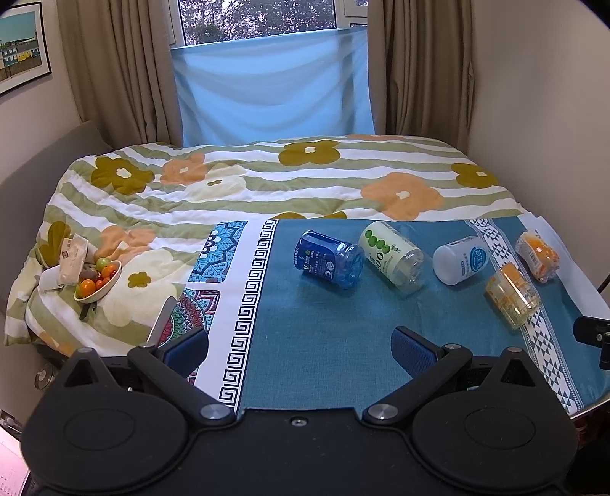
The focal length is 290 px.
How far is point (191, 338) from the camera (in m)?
0.120
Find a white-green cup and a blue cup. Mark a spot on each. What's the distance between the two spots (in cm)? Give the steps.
White-green cup: at (393, 251), depth ≈ 37.5 cm
Blue cup: at (329, 258), depth ≈ 38.0 cm
Offset across the image ≈ 8.9 cm
Depth offset = 38.0 − 37.5 = 0.5 cm
Total distance = √(offset across the image² + depth offset²) = √(8.9² + 0.5²) = 8.9 cm
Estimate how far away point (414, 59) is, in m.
1.089
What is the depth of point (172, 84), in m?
1.235
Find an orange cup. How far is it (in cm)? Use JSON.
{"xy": [539, 249], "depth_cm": 35.5}
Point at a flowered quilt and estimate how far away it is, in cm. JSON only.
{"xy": [267, 179], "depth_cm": 103.5}
